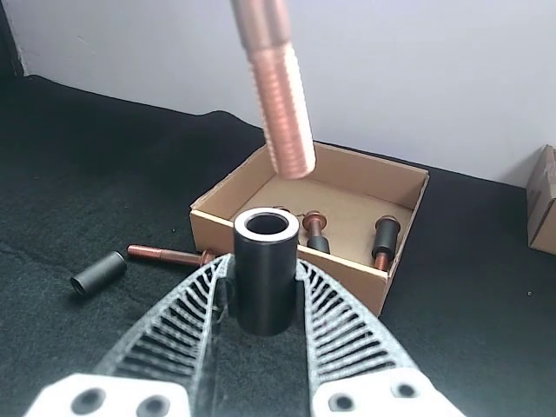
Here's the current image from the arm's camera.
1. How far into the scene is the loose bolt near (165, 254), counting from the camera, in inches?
approximately 12.1 inches
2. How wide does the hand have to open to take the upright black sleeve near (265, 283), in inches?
approximately 0.7 inches
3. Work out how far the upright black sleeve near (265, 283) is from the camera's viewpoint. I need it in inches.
approximately 4.2 inches
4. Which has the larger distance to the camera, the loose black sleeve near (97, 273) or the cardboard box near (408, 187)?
the cardboard box
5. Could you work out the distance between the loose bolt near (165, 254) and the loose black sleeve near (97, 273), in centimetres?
approximately 4.9 centimetres
